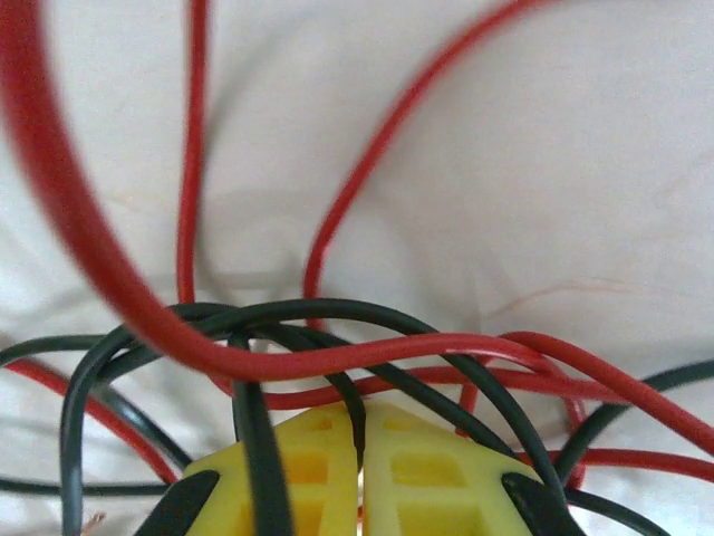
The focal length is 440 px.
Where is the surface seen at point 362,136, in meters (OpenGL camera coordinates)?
(0.001, 0.022, -0.075)

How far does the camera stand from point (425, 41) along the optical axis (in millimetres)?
69

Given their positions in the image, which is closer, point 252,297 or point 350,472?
point 350,472

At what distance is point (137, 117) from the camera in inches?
3.12

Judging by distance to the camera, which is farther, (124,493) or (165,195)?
(124,493)

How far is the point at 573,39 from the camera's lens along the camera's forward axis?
6.6 centimetres

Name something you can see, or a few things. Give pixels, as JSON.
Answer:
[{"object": "black strand", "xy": [355, 407]}]

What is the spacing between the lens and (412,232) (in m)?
0.08

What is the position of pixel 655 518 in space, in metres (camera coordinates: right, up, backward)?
(0.066, -0.055, -0.096)

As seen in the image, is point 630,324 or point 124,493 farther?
point 124,493

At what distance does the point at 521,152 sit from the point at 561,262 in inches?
0.84

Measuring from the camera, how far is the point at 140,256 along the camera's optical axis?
8.9 centimetres

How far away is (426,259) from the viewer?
0.08m

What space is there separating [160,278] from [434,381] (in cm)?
6.0

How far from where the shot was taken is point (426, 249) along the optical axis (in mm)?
81

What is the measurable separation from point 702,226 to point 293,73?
73 mm

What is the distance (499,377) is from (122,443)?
0.312ft

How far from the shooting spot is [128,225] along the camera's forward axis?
0.285 ft
